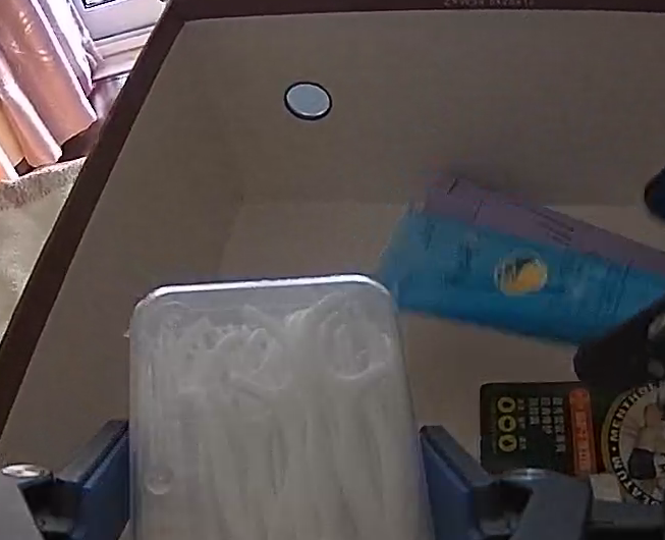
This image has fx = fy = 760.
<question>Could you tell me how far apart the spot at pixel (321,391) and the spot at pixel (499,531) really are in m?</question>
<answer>~0.047 m</answer>
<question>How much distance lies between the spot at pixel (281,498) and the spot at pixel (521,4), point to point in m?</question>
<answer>~0.206 m</answer>
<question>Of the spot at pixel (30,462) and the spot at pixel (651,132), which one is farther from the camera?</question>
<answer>the spot at pixel (651,132)</answer>
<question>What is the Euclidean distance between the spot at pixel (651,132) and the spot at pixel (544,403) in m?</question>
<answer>~0.120 m</answer>
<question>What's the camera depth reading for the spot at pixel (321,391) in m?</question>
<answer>~0.138 m</answer>
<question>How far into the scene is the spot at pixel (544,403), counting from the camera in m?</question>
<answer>~0.277 m</answer>
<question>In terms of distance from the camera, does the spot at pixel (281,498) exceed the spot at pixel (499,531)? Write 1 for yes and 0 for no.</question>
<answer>1</answer>
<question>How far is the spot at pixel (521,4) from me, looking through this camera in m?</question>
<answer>~0.260 m</answer>
